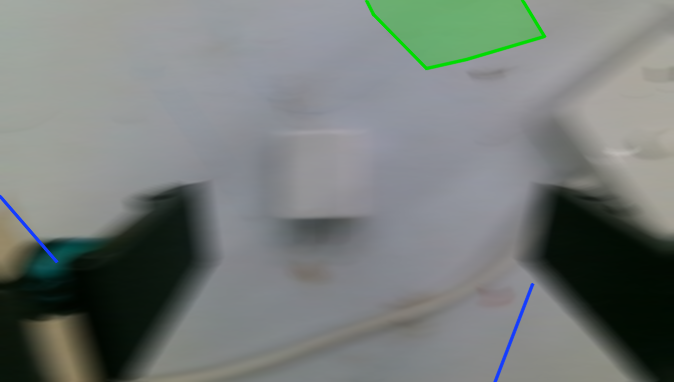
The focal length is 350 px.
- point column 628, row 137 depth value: 18.1 cm
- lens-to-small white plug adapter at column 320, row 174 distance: 18.9 cm
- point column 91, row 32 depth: 22.8 cm
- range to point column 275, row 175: 21.7 cm
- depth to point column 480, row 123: 21.4 cm
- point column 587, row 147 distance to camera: 18.4 cm
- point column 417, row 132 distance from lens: 21.5 cm
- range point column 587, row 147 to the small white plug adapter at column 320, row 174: 14.4 cm
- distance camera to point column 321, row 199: 18.7 cm
